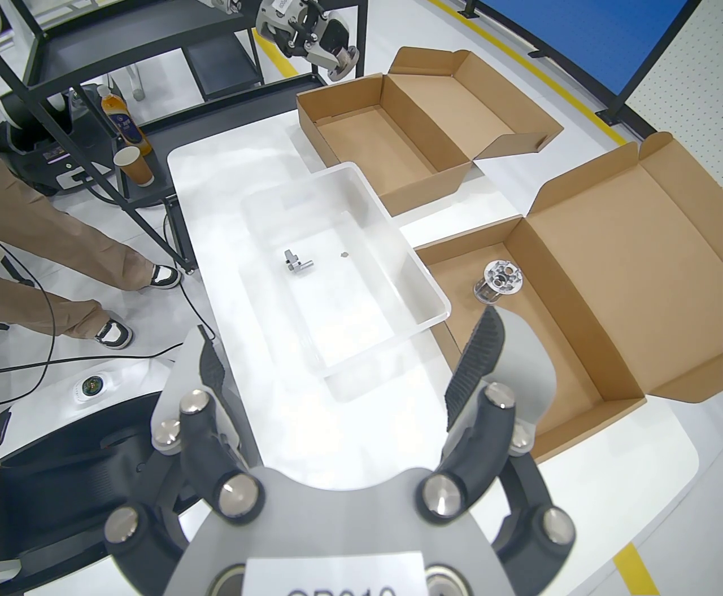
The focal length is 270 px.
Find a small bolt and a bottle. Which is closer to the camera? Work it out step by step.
Small bolt: at (194, 400), depth: about 8.0 cm
Bottle: at (114, 106), depth: about 71.9 cm
Depths: 8.0 < 71.9
Closer: small bolt
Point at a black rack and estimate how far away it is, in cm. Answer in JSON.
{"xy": [116, 36], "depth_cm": 51.1}
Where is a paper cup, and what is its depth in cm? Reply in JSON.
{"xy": [129, 160], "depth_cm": 73.6}
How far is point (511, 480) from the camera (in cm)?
7.4
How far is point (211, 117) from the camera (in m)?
0.89
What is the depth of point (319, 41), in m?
0.38
